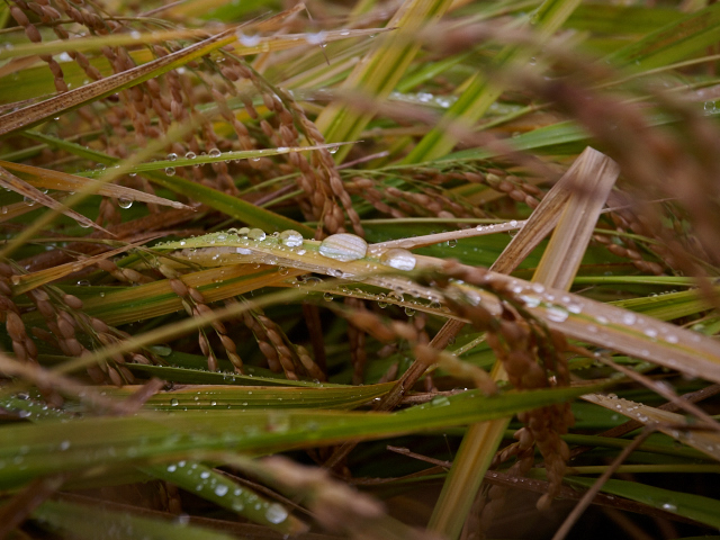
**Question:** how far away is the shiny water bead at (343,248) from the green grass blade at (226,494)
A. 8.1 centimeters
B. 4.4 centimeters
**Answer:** B

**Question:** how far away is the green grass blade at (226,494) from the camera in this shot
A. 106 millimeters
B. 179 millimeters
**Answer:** A

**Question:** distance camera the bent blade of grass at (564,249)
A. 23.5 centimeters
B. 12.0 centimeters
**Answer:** B

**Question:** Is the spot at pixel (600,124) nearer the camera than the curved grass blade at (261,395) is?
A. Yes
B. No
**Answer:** A

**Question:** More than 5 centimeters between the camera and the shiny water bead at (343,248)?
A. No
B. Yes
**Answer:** B

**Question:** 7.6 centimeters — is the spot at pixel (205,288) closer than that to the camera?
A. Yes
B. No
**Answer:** B

